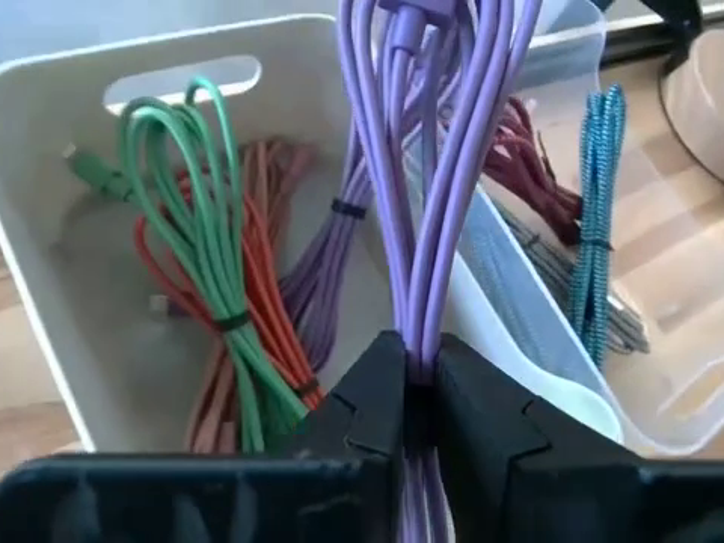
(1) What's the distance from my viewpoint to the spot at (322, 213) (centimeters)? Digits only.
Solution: 23.9
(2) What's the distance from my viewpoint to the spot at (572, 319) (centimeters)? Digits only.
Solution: 24.6
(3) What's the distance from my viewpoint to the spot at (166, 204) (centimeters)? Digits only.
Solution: 16.7
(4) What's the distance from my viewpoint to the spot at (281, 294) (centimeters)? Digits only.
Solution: 19.5
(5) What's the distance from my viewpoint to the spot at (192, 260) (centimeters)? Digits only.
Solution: 16.6
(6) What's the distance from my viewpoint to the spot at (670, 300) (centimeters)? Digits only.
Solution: 31.0
